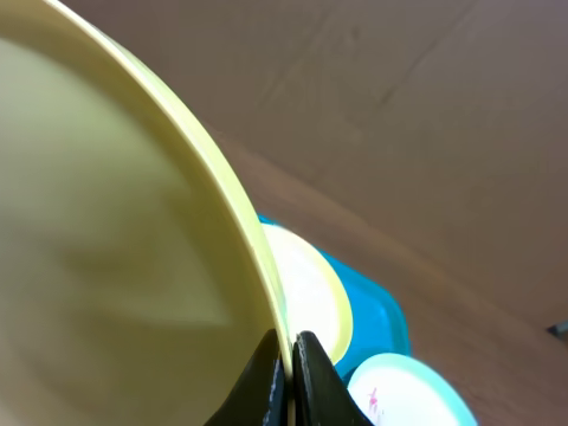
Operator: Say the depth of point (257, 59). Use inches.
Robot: 21.6 inches
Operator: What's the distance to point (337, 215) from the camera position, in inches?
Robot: 25.6 inches
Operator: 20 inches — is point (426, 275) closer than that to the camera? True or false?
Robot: false
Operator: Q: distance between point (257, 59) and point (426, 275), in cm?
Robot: 46.9 centimeters
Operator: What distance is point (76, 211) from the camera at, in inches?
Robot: 4.8 inches
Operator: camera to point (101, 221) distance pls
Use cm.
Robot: 12.1 centimeters
